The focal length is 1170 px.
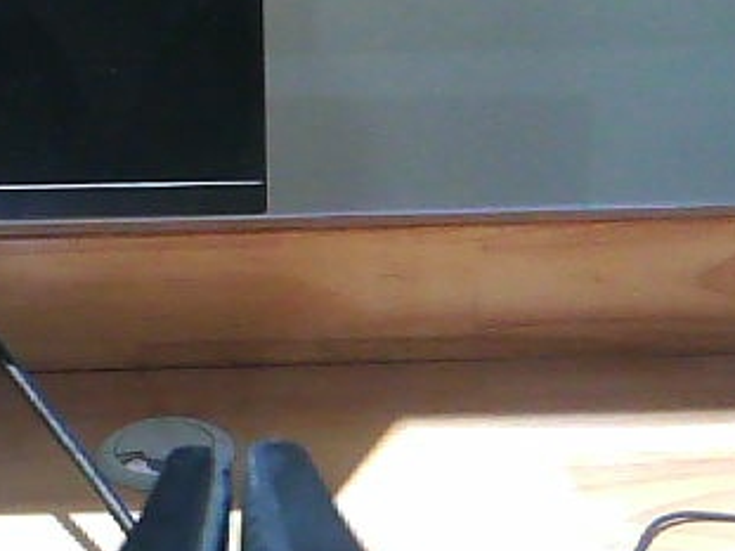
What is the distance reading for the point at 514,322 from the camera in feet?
2.233

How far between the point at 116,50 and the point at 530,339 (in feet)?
1.118

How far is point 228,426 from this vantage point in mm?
610

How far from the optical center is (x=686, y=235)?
26.18 inches

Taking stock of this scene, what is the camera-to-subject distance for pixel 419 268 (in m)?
0.661

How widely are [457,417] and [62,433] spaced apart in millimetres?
239

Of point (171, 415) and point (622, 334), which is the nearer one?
point (171, 415)

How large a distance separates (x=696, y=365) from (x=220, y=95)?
36.0 cm

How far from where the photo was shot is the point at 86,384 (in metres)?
0.642

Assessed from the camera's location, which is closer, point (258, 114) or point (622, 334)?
point (258, 114)

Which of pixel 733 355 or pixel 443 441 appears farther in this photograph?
pixel 733 355

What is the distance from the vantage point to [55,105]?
42.9cm

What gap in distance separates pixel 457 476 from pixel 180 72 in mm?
252

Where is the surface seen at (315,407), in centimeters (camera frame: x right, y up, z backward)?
(-2.8, -7.1, -63.1)

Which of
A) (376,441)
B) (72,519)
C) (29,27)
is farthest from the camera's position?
(376,441)

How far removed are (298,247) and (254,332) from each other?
0.189 ft

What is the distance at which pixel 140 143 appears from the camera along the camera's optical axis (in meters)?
0.437

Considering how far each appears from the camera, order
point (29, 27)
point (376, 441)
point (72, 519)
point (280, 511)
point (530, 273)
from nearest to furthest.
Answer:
point (280, 511)
point (29, 27)
point (72, 519)
point (376, 441)
point (530, 273)

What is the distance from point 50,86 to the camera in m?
0.426

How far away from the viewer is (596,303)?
68.0 centimetres

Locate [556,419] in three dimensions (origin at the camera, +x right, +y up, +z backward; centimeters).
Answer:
(9.7, -7.5, -62.6)

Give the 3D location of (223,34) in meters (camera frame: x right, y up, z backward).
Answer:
(-0.053, 0.089, -0.428)

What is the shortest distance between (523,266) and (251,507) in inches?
22.53
